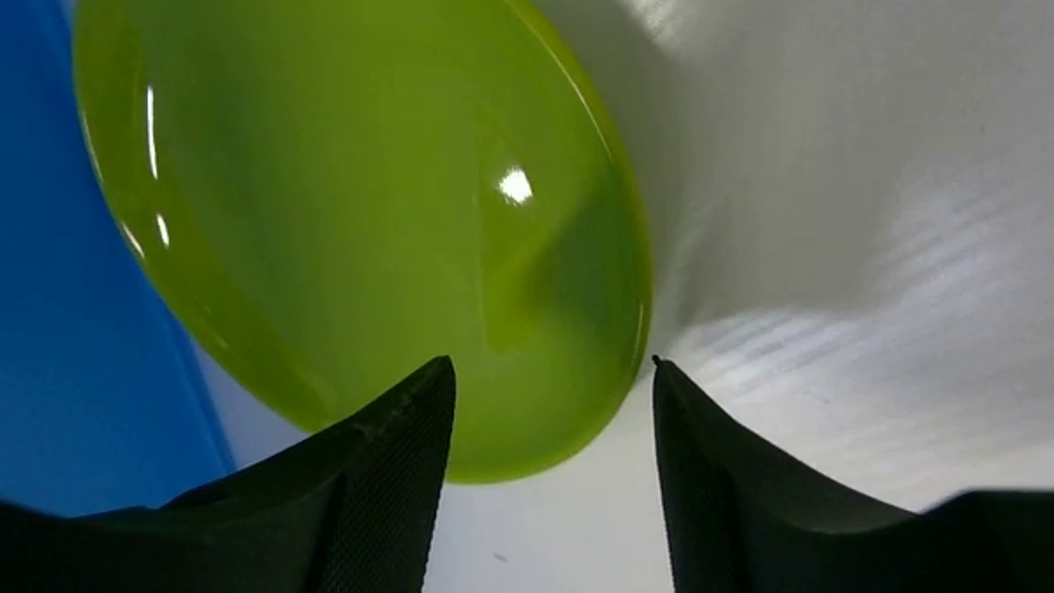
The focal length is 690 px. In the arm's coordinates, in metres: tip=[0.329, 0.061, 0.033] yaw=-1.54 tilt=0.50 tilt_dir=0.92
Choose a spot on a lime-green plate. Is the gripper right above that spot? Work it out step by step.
Lime-green plate: pixel (361, 164)
Spot straight below the gripper: (573, 345)
Offset right in the picture ≈ -0.053 m
Offset up in the picture ≈ 0.036 m
Picture right, in the arm's axes = (cos(yaw), sin(yaw)) = (cos(-1.54), sin(-1.54)) = (0.031, -1.000)
Picture up, in the arm's axes = (-sin(yaw), cos(yaw)) = (1.000, 0.031)
Move = offset right × picture right + offset up × picture up = -0.053 × (0.031, -1.000) + 0.036 × (1.000, 0.031) = (0.034, 0.054) m
Target = tip + move = (0.329, 0.061) + (0.034, 0.054) = (0.363, 0.115) m
Distance to move = √(0.034² + 0.054²) = 0.064 m
Lined up (within 0.02 m)? 0.064 ≥ 0.02, so no
